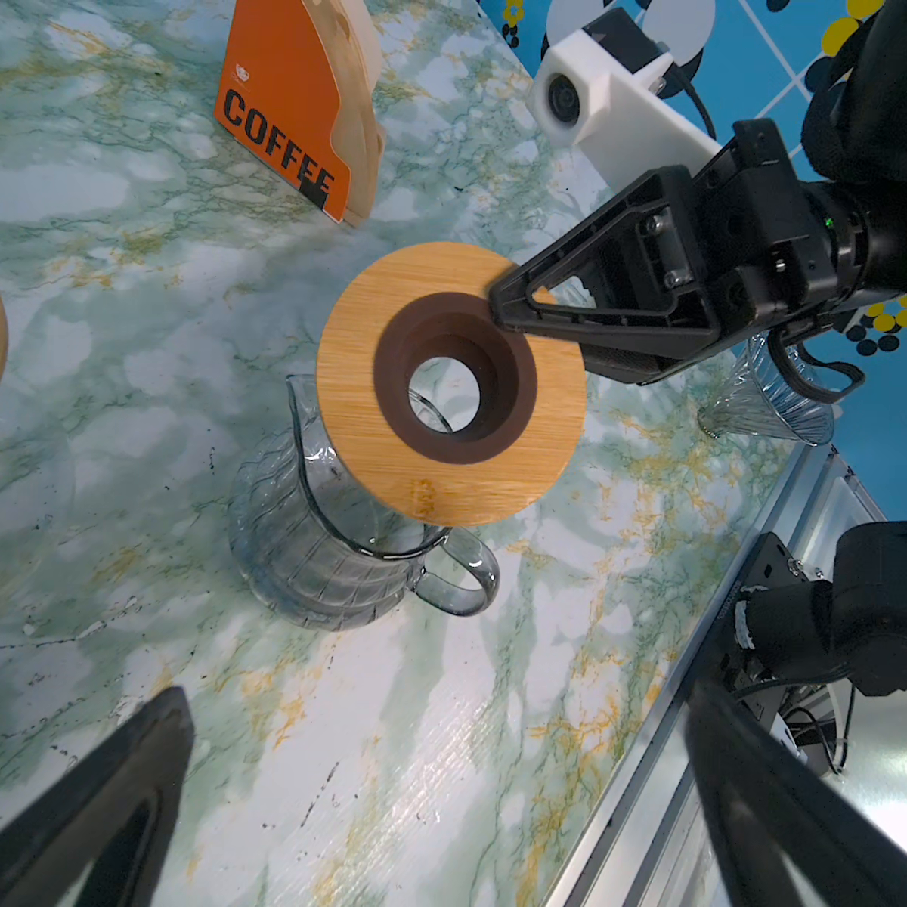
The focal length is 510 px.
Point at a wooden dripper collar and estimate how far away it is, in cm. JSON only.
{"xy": [495, 486], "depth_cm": 18.4}
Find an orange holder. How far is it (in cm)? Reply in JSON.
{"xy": [283, 100], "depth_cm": 33.7}
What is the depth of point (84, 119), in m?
0.32
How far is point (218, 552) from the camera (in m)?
0.26
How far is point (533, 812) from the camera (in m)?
0.28
